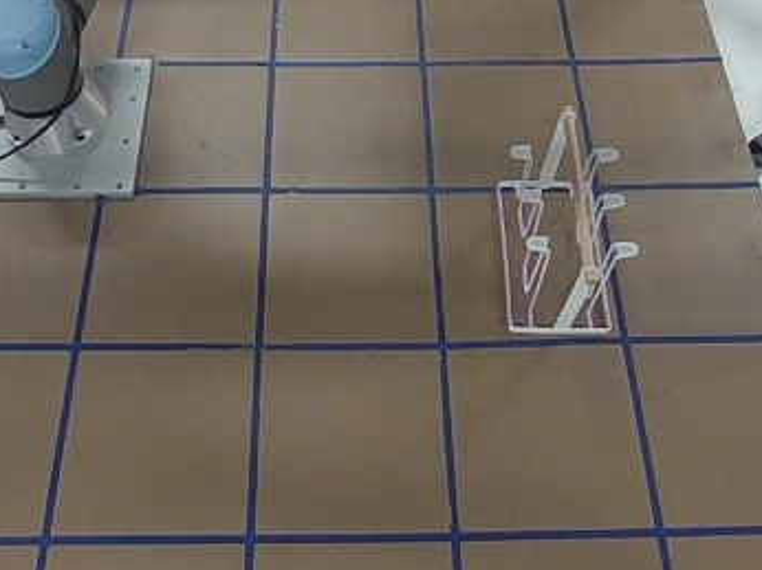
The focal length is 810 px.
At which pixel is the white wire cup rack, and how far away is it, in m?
(558, 262), 1.117 m
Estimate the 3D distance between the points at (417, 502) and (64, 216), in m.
0.63
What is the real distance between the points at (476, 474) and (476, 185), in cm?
41.4
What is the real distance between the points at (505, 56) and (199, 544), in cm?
85.4
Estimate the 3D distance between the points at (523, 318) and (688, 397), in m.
0.23
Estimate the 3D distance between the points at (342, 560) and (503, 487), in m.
0.21
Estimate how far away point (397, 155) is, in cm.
121.6
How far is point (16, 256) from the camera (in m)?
1.13
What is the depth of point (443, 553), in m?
0.94
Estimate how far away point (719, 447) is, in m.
0.99
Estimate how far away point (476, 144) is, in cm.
122.2
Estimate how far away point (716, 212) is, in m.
1.16
